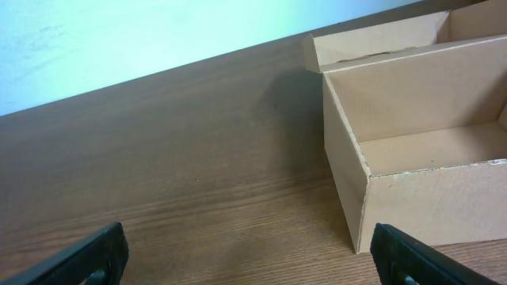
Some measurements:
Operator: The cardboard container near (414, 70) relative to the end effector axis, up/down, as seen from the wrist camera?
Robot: Up 1.2 inches
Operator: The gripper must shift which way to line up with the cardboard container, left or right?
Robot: Right
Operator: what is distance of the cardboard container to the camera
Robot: 9.6 inches
